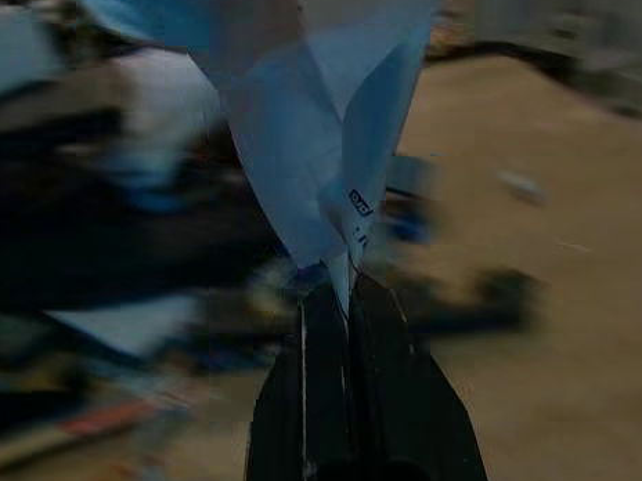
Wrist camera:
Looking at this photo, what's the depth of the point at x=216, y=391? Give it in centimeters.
31.4 centimeters from the camera.

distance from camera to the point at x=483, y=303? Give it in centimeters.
Around 32.5 centimeters.

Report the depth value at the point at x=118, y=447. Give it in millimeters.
292 millimeters from the camera.

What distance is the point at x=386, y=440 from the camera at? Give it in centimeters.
6.9 centimeters from the camera.

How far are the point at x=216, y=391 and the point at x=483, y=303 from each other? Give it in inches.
It's about 6.2 inches.

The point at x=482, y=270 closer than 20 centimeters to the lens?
No

